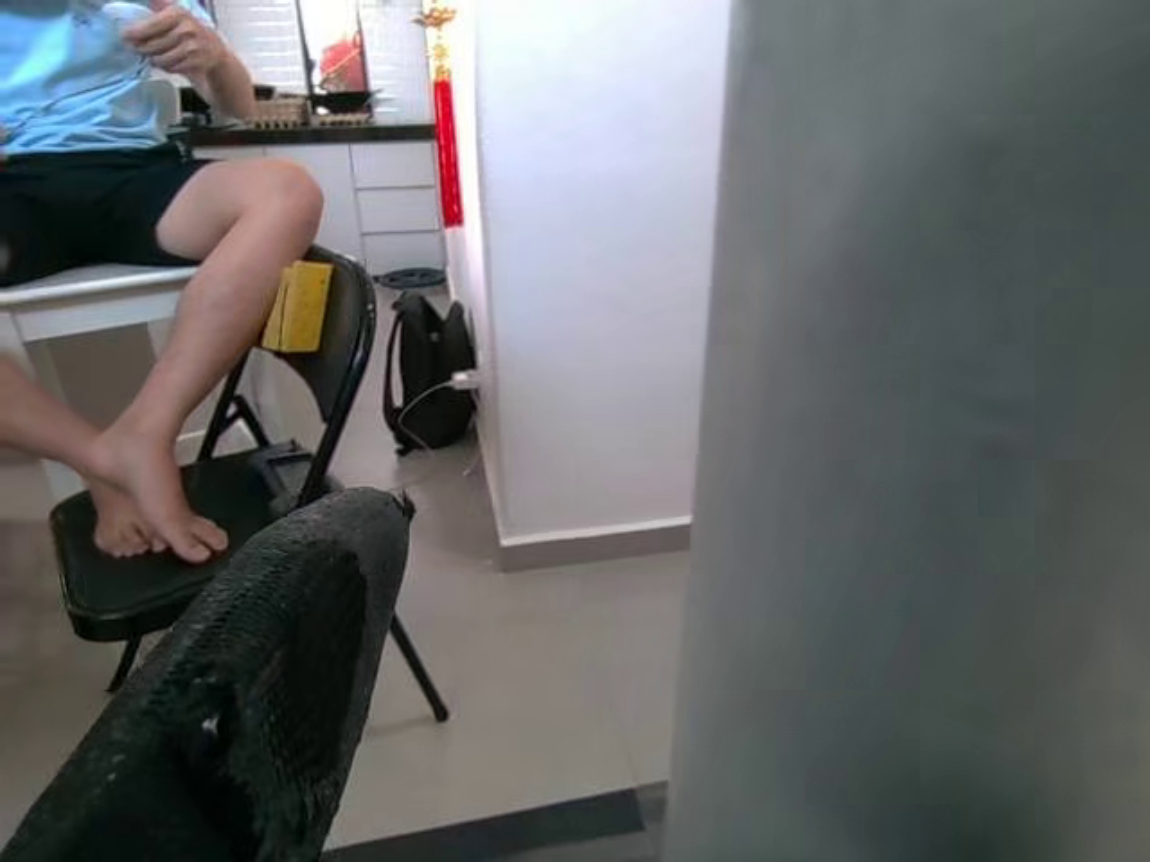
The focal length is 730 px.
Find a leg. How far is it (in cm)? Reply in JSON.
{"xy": [245, 219], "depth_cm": 90.6}
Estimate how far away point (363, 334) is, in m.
0.829
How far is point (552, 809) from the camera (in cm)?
87.1
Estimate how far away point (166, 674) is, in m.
0.062
